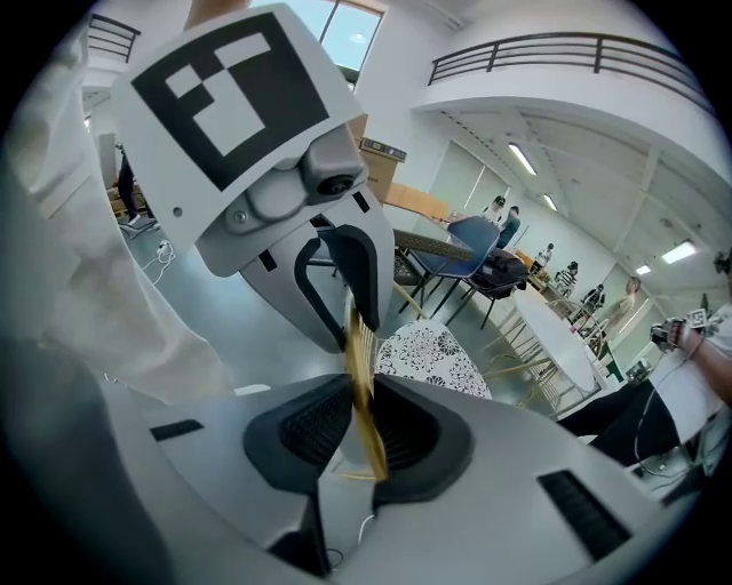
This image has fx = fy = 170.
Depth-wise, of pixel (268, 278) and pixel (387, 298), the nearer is pixel (268, 278).
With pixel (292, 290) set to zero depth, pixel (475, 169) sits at 286cm.
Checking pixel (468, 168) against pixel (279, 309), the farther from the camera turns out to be pixel (468, 168).
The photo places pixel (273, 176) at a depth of 9cm.
